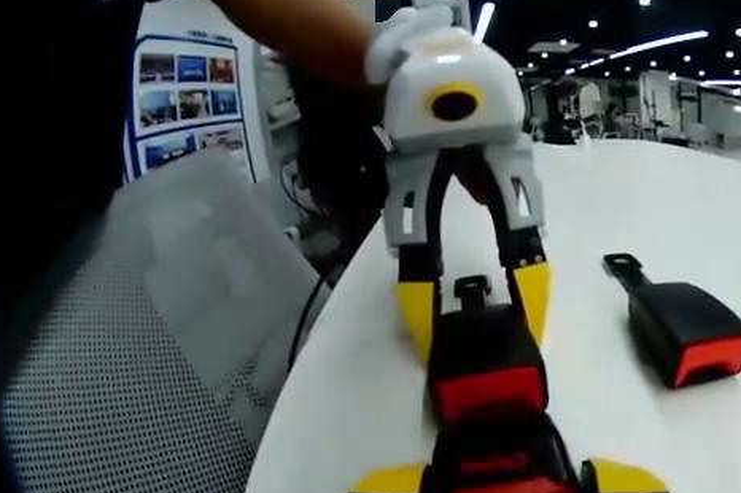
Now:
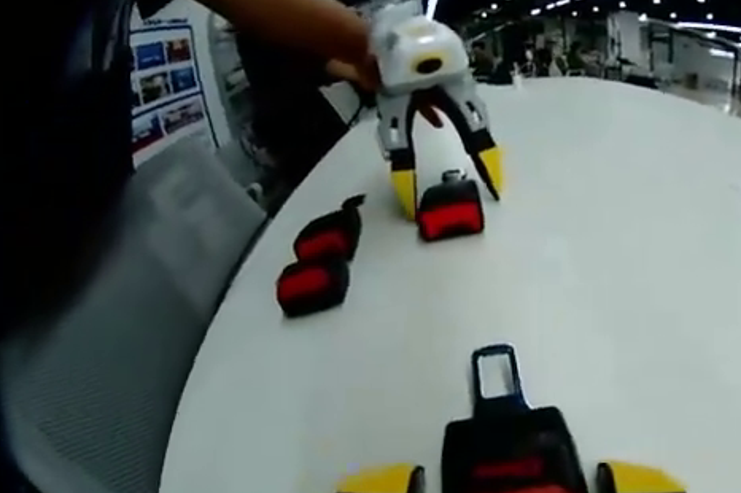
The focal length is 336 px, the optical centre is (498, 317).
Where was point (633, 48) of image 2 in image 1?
[665, 108]
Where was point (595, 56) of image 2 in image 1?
[630, 118]
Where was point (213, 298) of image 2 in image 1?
[248, 417]
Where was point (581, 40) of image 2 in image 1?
[614, 102]
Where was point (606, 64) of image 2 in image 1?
[642, 126]
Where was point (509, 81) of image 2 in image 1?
[570, 142]
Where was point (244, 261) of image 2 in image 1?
[296, 357]
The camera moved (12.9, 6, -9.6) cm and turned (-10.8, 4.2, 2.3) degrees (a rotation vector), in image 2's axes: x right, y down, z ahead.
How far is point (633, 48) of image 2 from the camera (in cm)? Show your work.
Same point in image 1: (665, 108)
Lens distortion: too large to triangulate
Estimated depth ≈ 391.1 cm
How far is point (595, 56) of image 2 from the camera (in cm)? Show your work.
Same point in image 1: (630, 118)
Lens distortion: too large to triangulate
Estimated depth ≈ 412.8 cm
